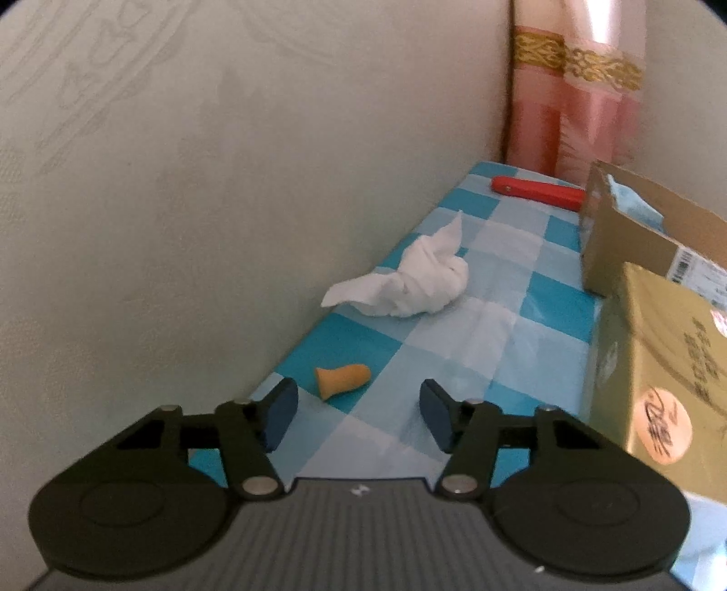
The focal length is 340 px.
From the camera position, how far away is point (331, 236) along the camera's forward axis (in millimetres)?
196

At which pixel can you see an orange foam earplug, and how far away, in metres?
(343, 380), 0.168 metres

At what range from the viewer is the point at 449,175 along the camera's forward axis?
1.083ft

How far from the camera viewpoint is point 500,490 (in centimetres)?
5.3

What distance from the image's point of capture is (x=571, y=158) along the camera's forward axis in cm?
40.3

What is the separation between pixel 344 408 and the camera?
0.166m

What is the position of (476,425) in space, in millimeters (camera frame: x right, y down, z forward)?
(33, 33, 86)

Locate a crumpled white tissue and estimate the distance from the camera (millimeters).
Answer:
(409, 277), 197 millimeters

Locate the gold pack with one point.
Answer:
(673, 364)

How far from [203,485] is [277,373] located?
0.130 metres

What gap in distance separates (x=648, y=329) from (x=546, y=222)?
214 millimetres

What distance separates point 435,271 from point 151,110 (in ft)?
0.554

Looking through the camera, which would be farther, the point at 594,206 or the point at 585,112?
the point at 585,112

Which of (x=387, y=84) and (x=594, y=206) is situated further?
(x=594, y=206)

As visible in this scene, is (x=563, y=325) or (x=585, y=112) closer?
(x=563, y=325)

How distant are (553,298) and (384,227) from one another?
0.443ft

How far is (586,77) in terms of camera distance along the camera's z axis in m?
0.303

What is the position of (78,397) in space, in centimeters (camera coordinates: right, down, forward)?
(-10.4, 3.4, 9.0)

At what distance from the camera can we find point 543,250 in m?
0.258

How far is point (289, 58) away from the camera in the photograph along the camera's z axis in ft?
0.383

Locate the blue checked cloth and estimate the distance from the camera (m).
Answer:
(509,346), 0.187 m
